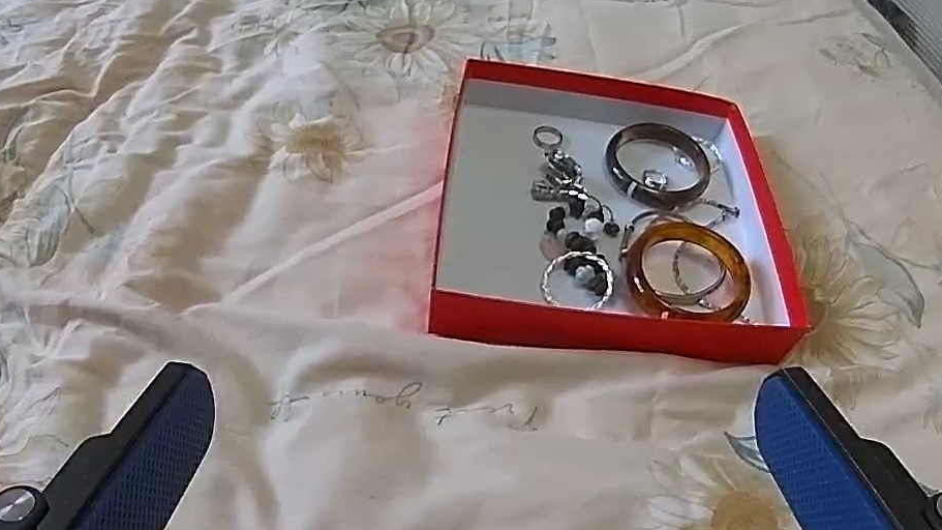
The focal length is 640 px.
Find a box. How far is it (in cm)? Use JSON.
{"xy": [489, 243], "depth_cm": 37.5}
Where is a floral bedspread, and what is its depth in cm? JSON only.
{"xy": [150, 112], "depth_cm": 45.1}
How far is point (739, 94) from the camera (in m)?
0.502
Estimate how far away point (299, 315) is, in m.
0.329
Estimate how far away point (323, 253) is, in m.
0.363
